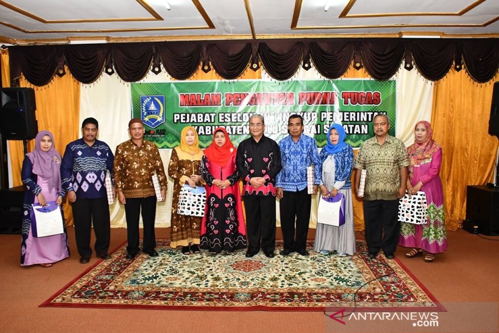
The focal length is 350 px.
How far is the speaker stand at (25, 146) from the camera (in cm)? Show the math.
Edges: (23, 139), (24, 155)
Physical span: about 23.0 cm
Span in the image = sqrt((24 - 23)^2 + (155 - 139)^2) = 16 px
Depth = focal length * physical span / span in the image = 350 * 23.0 / 16 = 503.1 cm
